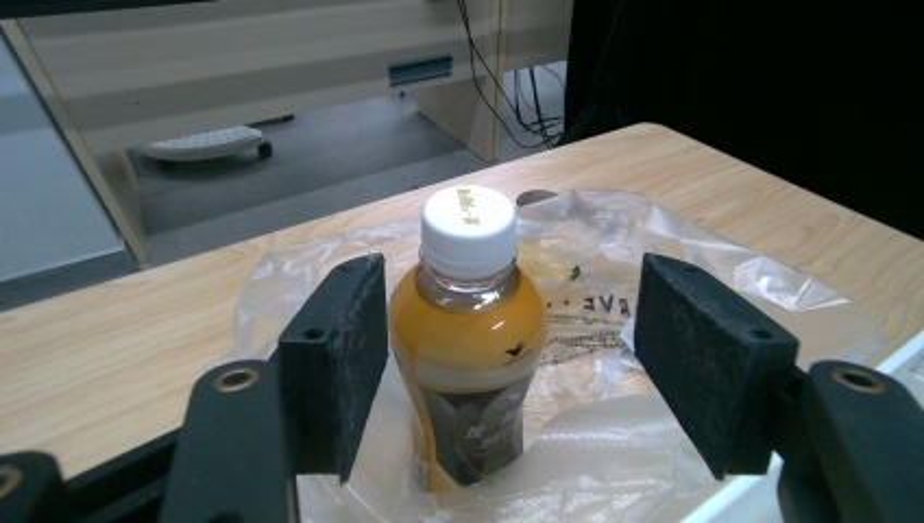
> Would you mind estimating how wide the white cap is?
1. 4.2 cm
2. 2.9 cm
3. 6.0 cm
2
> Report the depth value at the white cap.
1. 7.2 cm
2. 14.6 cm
2
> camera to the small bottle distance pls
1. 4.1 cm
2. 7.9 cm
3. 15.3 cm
3
